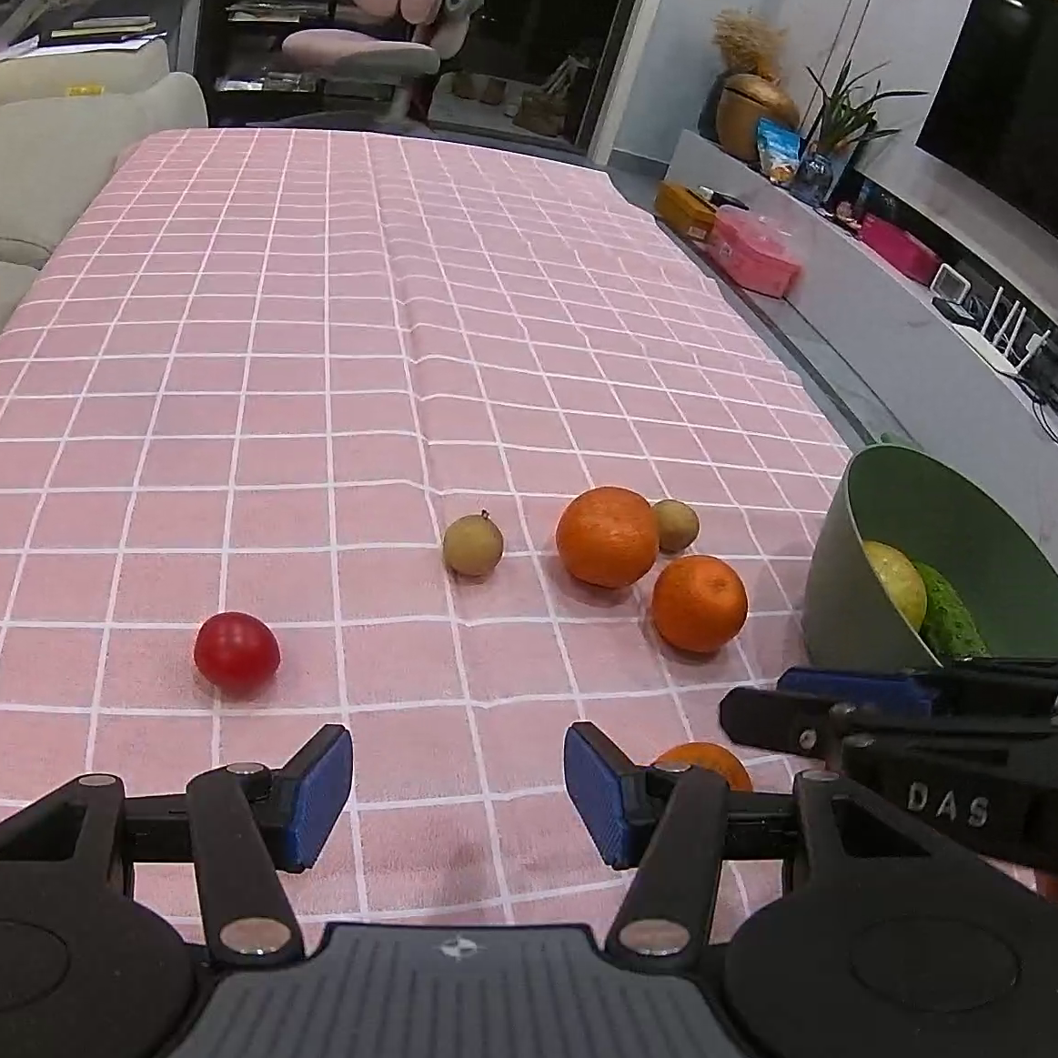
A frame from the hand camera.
Pushing the red tomato at [236, 652] to the pink chair at [380, 53] moves it, in depth from the camera, farther
Toward the red tomato at [236, 652], the pink chair at [380, 53] must move in the image in this vertical direction: down.
